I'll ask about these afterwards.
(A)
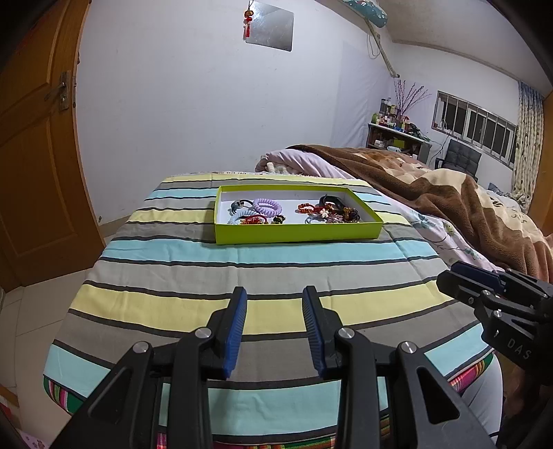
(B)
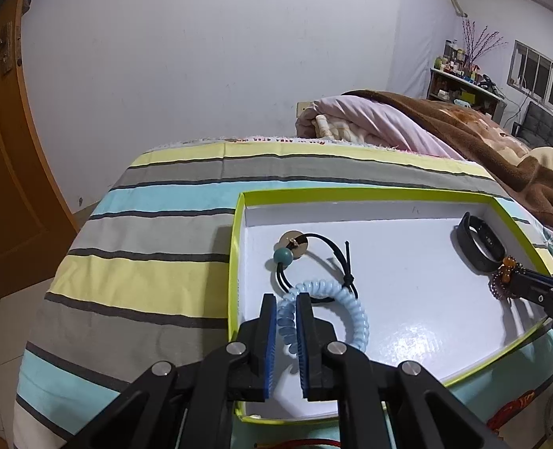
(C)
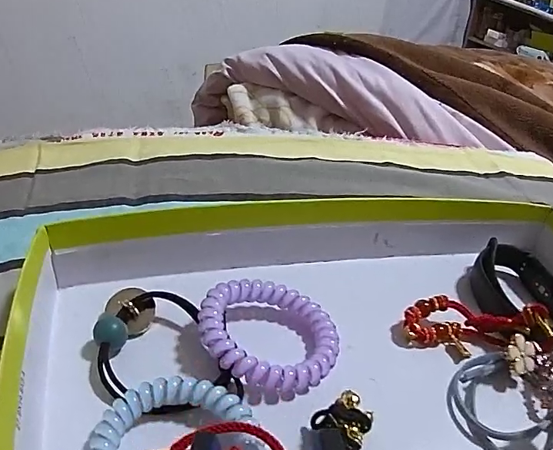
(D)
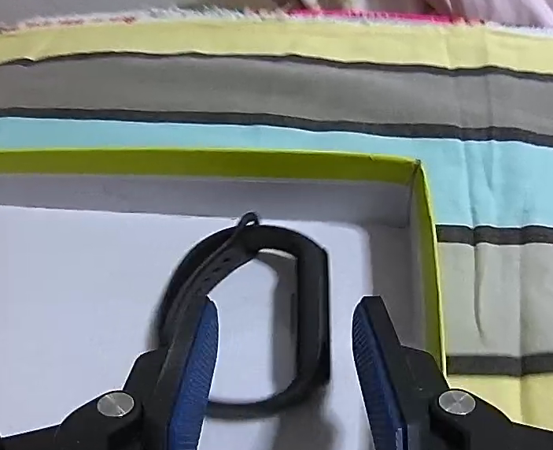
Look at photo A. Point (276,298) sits 0.232m from the camera.
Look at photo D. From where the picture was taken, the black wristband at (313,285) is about 0.145m away.
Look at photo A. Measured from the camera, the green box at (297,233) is 0.310m away.
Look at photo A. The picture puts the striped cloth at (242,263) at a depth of 0.274m.
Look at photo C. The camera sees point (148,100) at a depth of 1.261m.
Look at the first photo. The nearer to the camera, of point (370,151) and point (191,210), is point (191,210).
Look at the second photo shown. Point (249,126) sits 1.181m from the camera.
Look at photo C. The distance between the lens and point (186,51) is 1.265m.
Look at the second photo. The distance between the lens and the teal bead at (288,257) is 0.160m.
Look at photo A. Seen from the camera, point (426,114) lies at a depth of 1.771m.
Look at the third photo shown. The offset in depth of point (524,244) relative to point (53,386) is 0.110m.
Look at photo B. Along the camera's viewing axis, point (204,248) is 0.180m out.
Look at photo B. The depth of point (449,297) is 0.142m.
